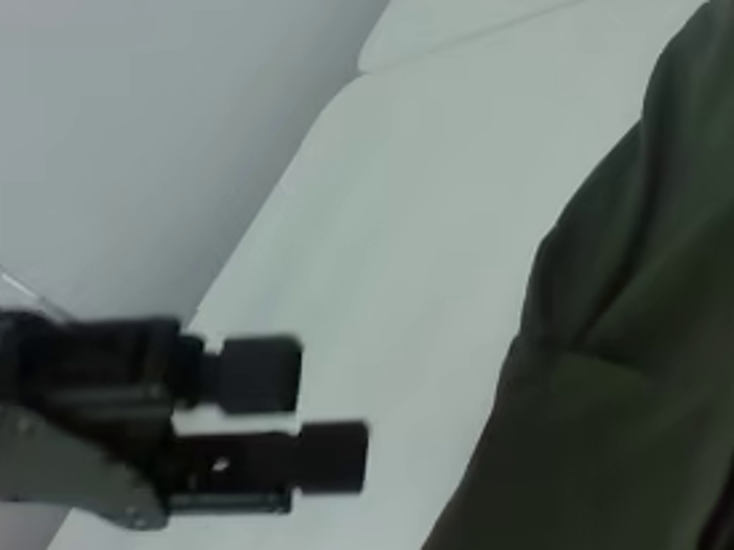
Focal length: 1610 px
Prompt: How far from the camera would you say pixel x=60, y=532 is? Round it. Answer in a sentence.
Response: Pixel x=60, y=532 sits about 35 inches away.

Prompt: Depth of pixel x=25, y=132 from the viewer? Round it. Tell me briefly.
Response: 37 inches, roughly.

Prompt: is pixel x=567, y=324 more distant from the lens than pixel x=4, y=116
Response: no

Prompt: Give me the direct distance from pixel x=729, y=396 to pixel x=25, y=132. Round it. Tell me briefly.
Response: ~23 inches

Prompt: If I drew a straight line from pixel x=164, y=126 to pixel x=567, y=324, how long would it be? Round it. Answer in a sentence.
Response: I get 20 inches.

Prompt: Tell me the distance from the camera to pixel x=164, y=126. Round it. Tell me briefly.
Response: Approximately 39 inches.

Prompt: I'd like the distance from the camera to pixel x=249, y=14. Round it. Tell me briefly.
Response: Approximately 39 inches.

